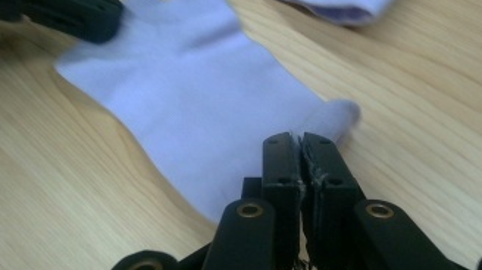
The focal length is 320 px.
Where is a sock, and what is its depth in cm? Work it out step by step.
Position in the image: (196, 88)
Edges: (146, 151), (254, 43)
Apparent size = sqrt((254 - 146)^2 + (151 - 43)^2) = 153 px
Physical size ≈ 8.0 cm
Distance from the camera = focal length * physical size / apparent size = 320 * 8.0 / 153 = 16.7 cm
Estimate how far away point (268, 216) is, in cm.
6.9
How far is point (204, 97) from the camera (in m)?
0.164
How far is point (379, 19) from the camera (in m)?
0.179
